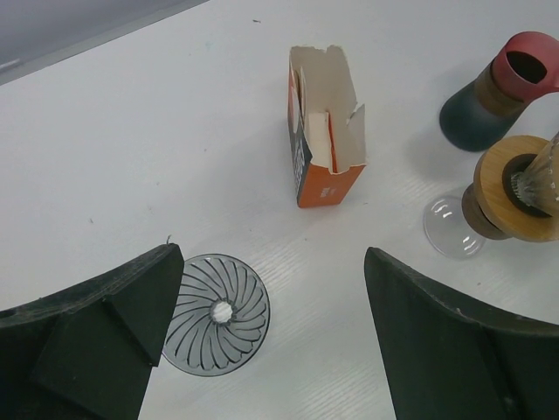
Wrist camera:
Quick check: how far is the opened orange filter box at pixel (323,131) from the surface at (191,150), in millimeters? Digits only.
177
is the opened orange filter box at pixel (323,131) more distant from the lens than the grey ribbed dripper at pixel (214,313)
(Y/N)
Y.
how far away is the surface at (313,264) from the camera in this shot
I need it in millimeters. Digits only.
417
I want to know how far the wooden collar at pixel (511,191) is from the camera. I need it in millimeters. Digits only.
298
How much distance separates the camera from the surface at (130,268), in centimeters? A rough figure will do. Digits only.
11
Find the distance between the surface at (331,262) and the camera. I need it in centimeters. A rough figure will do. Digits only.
42
